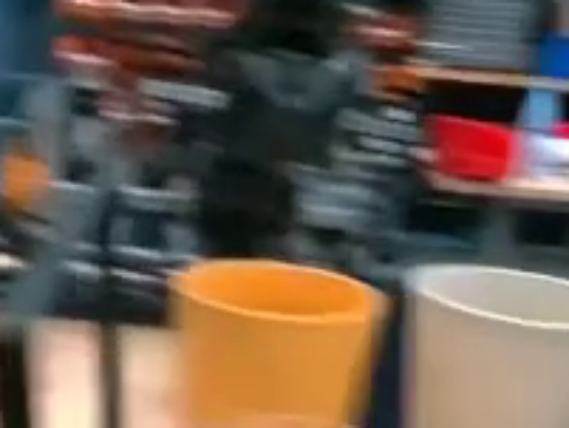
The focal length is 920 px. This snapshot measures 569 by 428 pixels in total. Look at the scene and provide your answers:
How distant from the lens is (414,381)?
0.381 metres

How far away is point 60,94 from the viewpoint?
2592 millimetres

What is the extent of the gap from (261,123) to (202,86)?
49 mm

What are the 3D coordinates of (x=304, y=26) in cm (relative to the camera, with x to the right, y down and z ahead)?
(0.9, -11.7, 61.0)

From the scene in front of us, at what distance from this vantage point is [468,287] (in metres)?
0.405

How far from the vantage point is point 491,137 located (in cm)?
235.7

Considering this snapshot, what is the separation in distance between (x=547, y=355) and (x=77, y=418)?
1.021 ft

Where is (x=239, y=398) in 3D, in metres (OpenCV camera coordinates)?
(-0.017, 0.068, 0.332)

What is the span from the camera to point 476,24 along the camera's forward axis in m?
4.033

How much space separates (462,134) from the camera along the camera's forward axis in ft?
7.826

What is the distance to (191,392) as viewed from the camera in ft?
1.136

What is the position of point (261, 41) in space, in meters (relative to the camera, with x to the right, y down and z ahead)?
(-0.017, -0.110, 0.615)

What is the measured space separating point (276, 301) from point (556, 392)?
112 millimetres

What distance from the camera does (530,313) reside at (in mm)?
406

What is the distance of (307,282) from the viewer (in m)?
0.382
